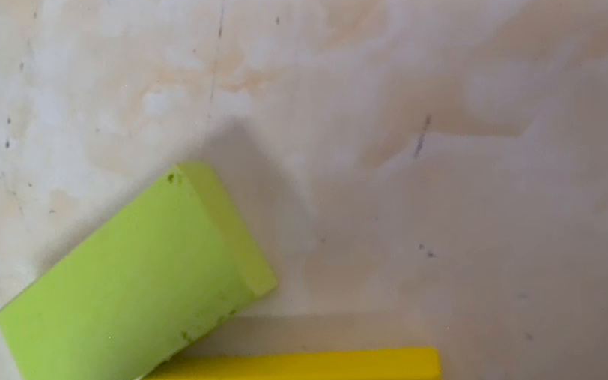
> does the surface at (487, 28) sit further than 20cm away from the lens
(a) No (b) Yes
a
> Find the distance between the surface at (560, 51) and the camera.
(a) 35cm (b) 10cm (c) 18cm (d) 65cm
b
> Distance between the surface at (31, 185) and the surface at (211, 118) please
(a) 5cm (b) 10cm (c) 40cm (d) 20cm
a
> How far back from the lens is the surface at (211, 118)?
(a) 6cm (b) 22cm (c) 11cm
c
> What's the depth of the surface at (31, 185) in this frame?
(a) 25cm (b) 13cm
b
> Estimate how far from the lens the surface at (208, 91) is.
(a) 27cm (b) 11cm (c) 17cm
b
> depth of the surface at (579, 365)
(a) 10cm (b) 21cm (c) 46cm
a
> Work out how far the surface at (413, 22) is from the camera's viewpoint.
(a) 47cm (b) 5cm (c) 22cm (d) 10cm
d
